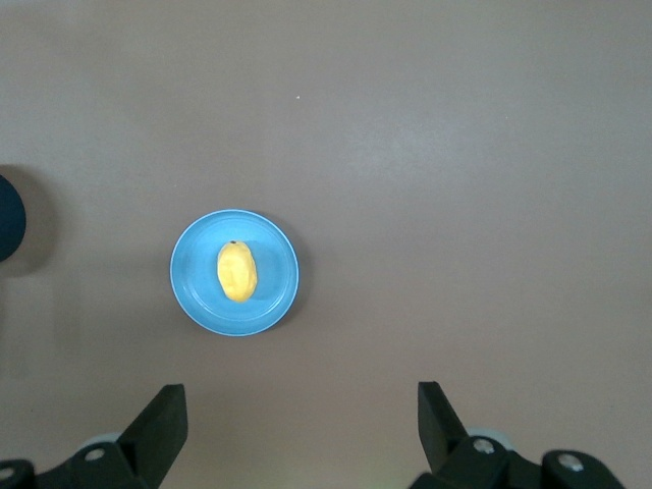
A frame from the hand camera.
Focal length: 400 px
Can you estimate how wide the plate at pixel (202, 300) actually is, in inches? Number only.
7.7

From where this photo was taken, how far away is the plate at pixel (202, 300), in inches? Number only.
24.4

